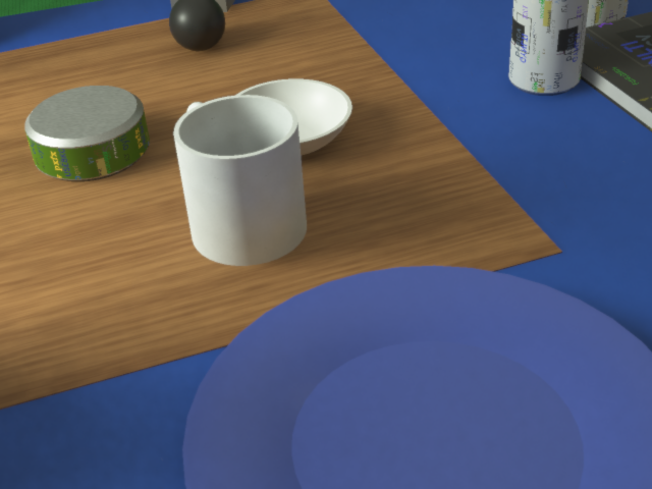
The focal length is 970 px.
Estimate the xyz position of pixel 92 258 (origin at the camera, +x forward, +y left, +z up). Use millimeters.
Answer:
(608, 147, -9)

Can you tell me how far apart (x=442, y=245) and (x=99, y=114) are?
26.4 cm

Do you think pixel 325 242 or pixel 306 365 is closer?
pixel 306 365

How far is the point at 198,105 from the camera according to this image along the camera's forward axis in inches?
23.53

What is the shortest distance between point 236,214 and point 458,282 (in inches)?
5.30

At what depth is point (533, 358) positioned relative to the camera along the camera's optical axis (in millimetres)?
508

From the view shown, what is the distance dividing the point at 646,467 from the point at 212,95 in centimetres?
45.8

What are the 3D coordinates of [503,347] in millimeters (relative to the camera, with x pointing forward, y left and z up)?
(516, -94, -55)

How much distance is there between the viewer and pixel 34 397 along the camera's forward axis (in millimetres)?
513

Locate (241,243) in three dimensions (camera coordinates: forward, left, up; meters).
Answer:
(0.583, 0.051, 0.000)

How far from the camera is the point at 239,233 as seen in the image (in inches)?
22.77

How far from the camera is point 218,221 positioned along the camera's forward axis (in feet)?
1.889

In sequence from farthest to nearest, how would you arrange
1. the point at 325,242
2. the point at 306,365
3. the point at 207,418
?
the point at 325,242
the point at 306,365
the point at 207,418

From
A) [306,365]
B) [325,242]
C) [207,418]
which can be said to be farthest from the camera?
[325,242]

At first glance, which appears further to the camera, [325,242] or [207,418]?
[325,242]

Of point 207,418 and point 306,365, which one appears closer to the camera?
point 207,418

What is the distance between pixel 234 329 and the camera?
0.547 m

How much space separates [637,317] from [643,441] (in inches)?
4.02

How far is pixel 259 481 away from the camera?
0.448 meters

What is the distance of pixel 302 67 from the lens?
31.40 inches

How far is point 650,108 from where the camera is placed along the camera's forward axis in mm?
685

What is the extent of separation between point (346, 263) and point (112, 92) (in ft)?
0.791

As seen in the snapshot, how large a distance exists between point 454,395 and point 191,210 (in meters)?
0.201
